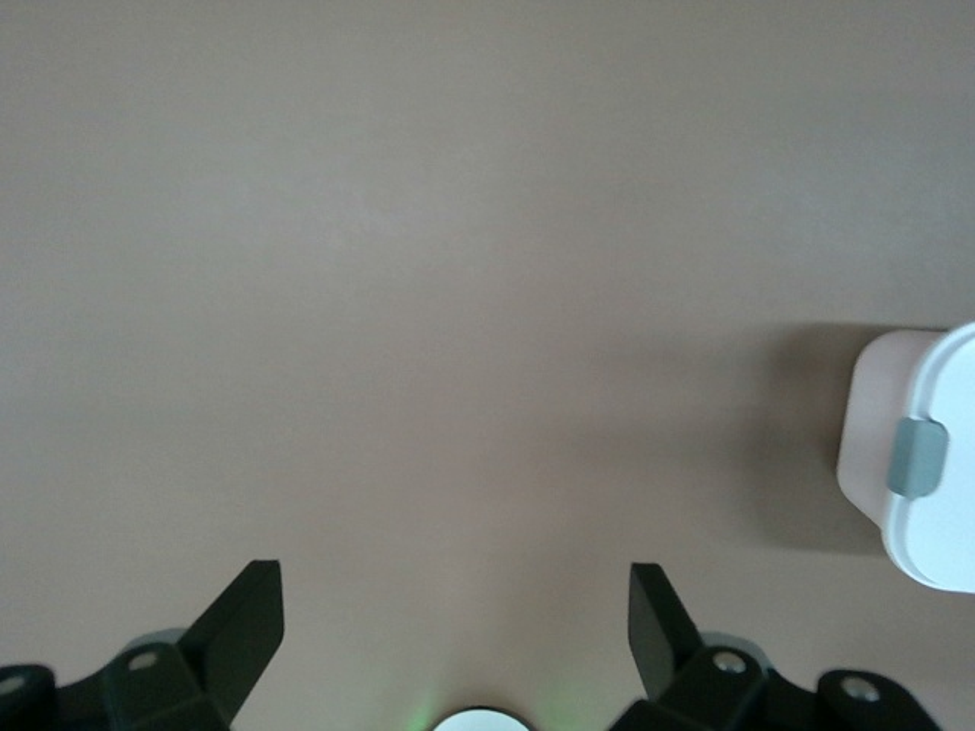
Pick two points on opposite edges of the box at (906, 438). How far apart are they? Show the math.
Physical size ≈ 21.5 cm
Opposite edges: (906, 331), (906, 571)
Size in pixels = 571 - 331 = 240 px
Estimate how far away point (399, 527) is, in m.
0.677
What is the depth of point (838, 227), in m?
0.599
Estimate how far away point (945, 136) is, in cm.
58.0
